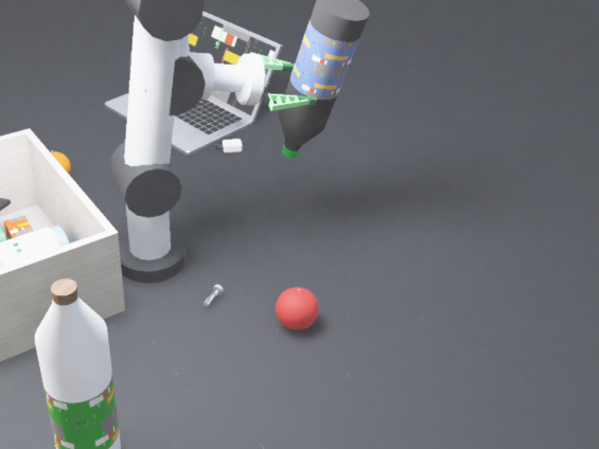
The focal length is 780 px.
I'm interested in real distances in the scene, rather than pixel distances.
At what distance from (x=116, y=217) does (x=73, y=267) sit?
33.6cm

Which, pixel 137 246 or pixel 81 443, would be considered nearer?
pixel 81 443

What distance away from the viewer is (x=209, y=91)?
1.250 meters

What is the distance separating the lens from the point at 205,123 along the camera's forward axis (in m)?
1.822

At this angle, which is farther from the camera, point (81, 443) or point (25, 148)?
point (25, 148)

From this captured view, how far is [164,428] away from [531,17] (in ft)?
6.272

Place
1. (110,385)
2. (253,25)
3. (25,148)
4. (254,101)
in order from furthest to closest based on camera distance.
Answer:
(253,25), (25,148), (254,101), (110,385)

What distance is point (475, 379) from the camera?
1256 mm

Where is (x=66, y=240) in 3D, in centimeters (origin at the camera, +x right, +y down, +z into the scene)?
(-41.1, 2.9, 134.9)

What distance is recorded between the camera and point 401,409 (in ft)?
3.928

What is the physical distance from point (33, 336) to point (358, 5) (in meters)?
0.751

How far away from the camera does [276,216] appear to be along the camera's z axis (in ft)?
5.145

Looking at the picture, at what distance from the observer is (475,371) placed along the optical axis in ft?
4.167

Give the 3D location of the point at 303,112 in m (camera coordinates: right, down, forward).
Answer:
(0.007, -0.193, 1.339)

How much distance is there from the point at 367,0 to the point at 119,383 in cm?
173.9

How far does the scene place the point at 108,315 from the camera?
1.308 metres

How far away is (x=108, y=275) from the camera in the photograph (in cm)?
126.1

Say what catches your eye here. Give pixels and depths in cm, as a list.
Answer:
- charger (230,145): 173.8 cm
- bottle (321,66): 127.5 cm
